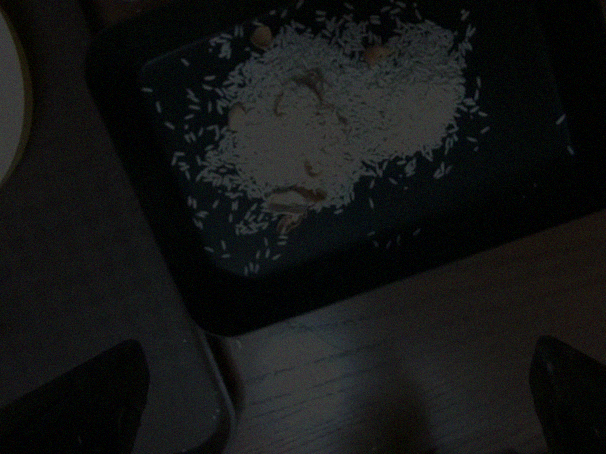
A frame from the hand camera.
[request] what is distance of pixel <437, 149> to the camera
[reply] ~10.1 inches
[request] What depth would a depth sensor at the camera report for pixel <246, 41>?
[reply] ~10.0 inches
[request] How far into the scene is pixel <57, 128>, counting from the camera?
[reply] ~10.8 inches
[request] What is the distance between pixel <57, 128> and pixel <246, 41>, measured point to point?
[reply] ~5.3 inches
